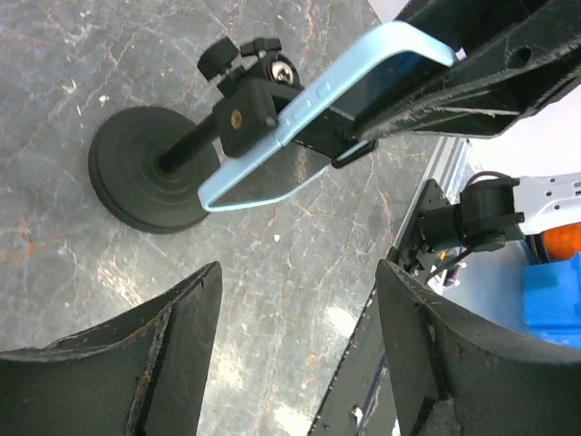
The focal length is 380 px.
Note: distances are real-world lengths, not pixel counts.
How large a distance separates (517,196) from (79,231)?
1.541 ft

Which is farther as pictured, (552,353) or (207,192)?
(207,192)

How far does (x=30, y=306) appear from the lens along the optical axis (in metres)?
0.257

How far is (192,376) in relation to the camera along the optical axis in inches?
4.33

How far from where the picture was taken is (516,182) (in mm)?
458

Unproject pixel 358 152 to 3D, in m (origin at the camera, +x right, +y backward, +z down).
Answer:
(0.042, -0.232, -0.040)

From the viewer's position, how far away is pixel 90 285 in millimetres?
282

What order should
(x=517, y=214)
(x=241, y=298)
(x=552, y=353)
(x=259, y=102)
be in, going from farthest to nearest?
(x=517, y=214)
(x=241, y=298)
(x=259, y=102)
(x=552, y=353)

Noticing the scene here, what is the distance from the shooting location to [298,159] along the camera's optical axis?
8.11 inches

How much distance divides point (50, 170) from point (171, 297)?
237mm

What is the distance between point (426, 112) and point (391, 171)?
0.392 meters

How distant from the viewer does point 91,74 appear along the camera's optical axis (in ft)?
1.037

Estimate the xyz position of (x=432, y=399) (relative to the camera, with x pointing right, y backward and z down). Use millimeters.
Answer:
(32, -82, 41)

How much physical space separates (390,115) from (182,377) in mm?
146

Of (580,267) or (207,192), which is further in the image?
(580,267)

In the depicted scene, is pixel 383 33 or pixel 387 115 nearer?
pixel 383 33

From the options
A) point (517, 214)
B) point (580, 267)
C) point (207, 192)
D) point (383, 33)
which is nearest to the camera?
point (383, 33)

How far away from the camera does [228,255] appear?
361 millimetres

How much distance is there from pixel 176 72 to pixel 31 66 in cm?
11.9

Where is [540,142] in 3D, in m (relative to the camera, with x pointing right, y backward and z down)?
(0.484, -0.709, -0.145)

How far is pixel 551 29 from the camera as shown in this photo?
13.7 centimetres

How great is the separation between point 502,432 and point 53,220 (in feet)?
0.988

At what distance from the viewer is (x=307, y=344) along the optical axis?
1.300 feet
